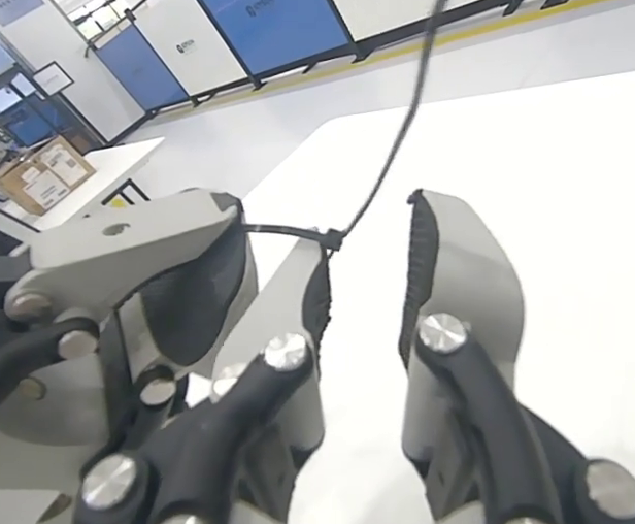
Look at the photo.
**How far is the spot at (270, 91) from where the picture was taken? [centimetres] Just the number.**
343.7

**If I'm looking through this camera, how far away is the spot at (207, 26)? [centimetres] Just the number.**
341.0

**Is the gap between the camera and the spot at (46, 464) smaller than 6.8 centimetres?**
No.

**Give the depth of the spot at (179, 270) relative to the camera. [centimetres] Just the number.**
13.0

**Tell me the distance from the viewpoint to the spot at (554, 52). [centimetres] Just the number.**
168.2

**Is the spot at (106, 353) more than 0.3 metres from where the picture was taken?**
No.

